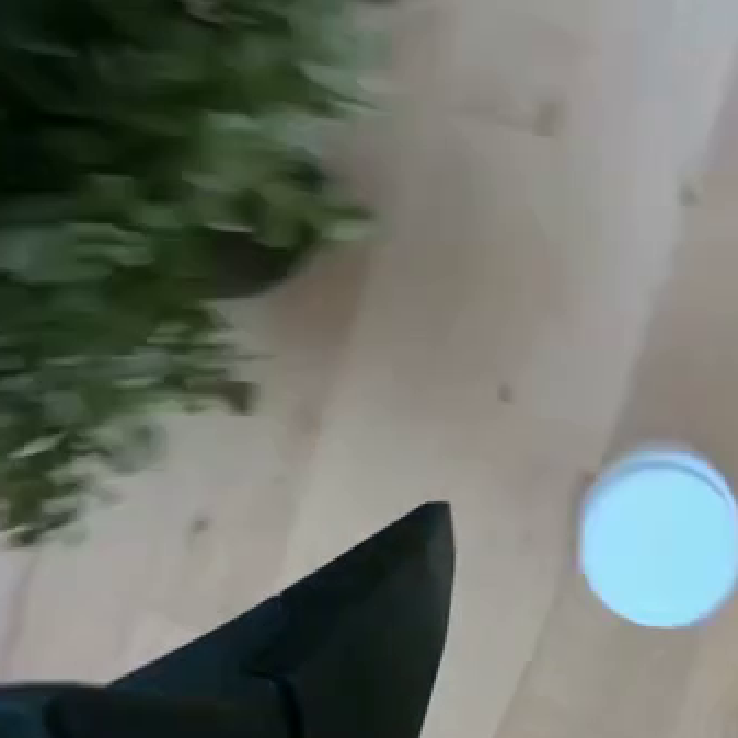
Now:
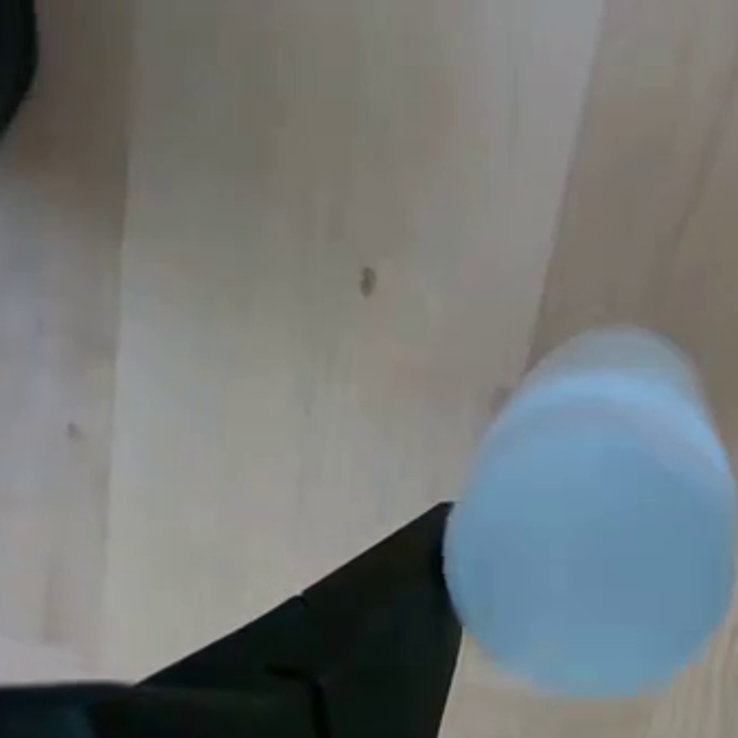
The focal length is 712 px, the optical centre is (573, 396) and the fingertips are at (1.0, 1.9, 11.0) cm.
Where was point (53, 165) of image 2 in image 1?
[304, 312]
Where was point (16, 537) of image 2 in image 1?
[219, 554]
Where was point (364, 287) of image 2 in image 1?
[502, 397]
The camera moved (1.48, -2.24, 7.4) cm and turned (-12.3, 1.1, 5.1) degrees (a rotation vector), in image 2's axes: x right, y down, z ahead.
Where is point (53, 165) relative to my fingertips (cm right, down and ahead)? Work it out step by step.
Match in image 1: (304, 312)
Lens distortion: small
Without the rotation = (304, 312) rotated by (12.3, -1.1, -5.1) degrees = (261, 176)
Parallax in x = 261 - 53 = 208 px
Pixels from centre = 261 - 573 = -312 px
Depth = (focal length * move right - pixels from centre * move ahead) / parallax = (712 * 1.48 - (-312) * 7.4) / 208 = (1053.76 - (-2308.8)) / 208 = 3362.56 / 208 = 16.2 cm
Right of the camera ≈ -12.0 cm
Down from the camera ≈ -5.3 cm
Offset = (right, down, depth) - fingertips = (-12.0, -5.3, 16.2) - (1.0, 1.9, 11.0) = (-13.0, -7.2, 5.2) cm
If I closed now, would that point be between the fingertips? no
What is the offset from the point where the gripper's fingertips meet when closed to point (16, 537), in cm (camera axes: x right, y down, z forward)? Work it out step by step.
Match in image 1: (219, 554)
Lens distortion: small
Without the rotation = (219, 554) rotated by (12.3, -1.1, -5.1) degrees = (221, 430)
Parallax in x = 221 - 16 = 205 px
Pixels from centre = 221 - 573 = -352 px
Depth = (focal length * move right - pixels from centre * move ahead) / parallax = (712 * 1.48 - (-352) * 7.4) / 205 = (1053.76 - (-2604.8)) / 205 = 3658.56 / 205 = 17.8 cm
Right of the camera ≈ -14.1 cm
Down from the camera ≈ 3.6 cm
Offset = (right, down, depth) - fingertips = (-14.1, 3.6, 17.8) - (1.0, 1.9, 11.0) = (-15.1, 1.7, 6.8) cm
If I closed now, would that point be between the fingertips? no
